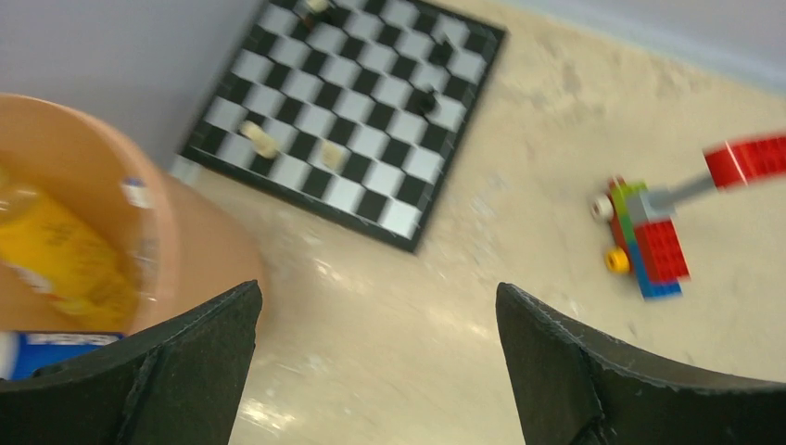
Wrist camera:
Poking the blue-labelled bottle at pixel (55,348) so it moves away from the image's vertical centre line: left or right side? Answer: Right
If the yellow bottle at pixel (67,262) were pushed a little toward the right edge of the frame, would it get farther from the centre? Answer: No
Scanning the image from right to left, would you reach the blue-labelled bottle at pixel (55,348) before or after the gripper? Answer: After
